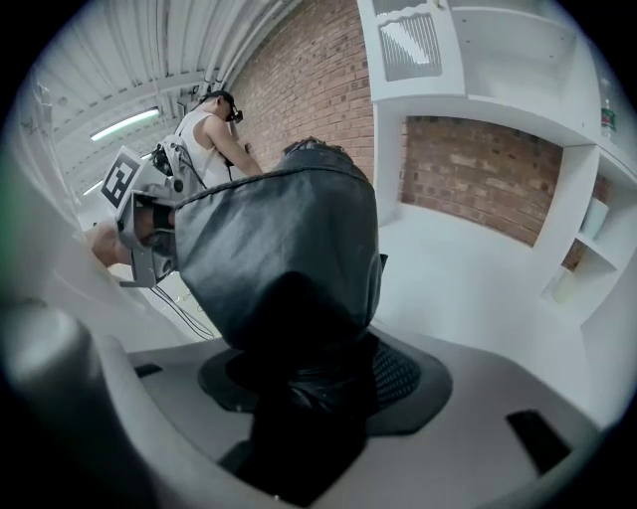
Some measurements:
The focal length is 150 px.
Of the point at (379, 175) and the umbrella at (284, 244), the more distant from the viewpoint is the point at (379, 175).
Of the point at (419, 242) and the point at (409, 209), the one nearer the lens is the point at (419, 242).
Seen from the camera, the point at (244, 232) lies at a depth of 6.6 centimeters.
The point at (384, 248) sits 53.4 centimeters from the camera.
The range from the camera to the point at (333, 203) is 7.2 centimeters.
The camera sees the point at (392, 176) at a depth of 60.7 centimeters.
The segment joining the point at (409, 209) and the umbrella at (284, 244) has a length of 80.8 centimeters.
